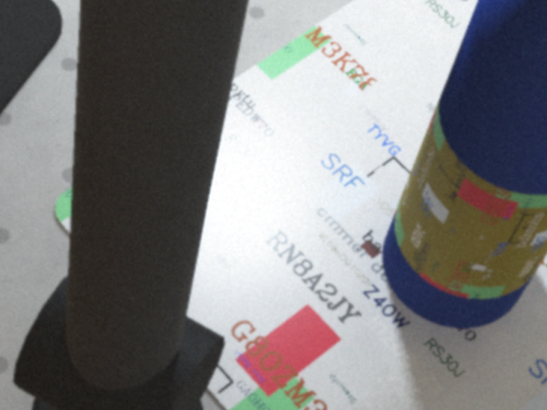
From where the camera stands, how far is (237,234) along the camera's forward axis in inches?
32.20

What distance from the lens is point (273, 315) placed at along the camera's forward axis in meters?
0.793

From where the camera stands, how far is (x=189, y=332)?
2.081 feet

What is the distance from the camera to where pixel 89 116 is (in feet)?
1.524

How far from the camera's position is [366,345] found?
0.791 m

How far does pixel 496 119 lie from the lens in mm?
633

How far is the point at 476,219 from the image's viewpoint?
69.9cm
